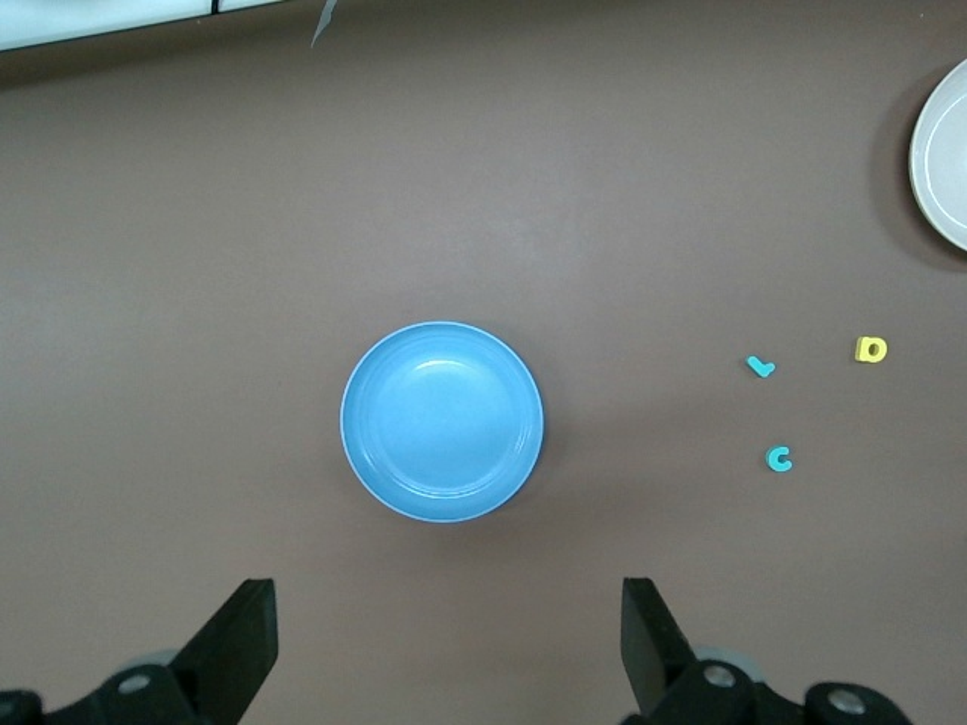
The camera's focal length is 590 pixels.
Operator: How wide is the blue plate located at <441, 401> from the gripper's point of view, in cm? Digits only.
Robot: 20
